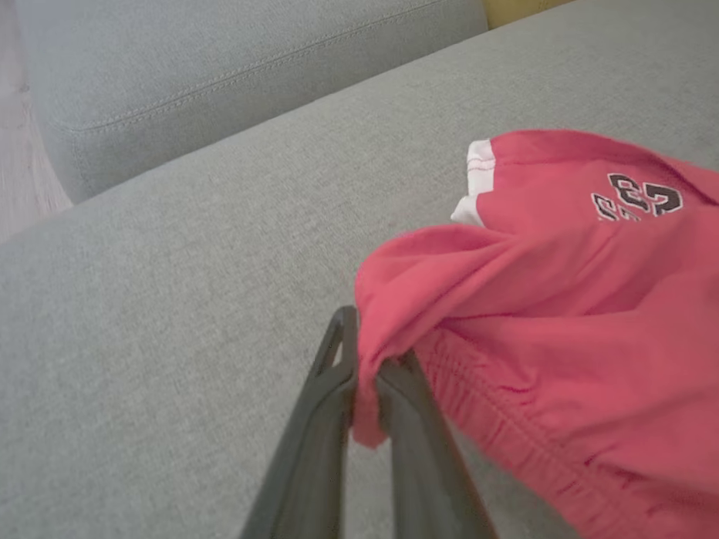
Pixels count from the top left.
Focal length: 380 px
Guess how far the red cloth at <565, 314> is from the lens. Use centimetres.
~12.1 centimetres
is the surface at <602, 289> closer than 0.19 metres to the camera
yep
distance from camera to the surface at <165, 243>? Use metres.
~0.217 metres
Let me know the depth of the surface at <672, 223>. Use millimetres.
~135 millimetres
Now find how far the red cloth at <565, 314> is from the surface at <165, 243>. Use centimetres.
~20.5 centimetres
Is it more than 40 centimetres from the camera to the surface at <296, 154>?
nope
